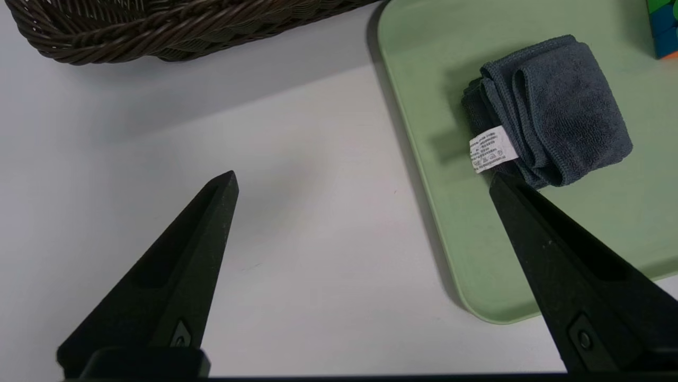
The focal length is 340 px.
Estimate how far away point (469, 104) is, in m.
0.255
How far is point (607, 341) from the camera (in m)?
0.070
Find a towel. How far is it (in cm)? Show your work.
Position in the image: (550, 106)
Endpoints: (516, 51), (572, 182)
Size in the image = sqrt((572 - 516)**2 + (182 - 51)**2) = 142 px
Actual size ~ 9.7 cm
Distance = focal length * actual size / size in the image = 340 * 9.7 / 142 = 23.2 cm
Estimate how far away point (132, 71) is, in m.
0.287
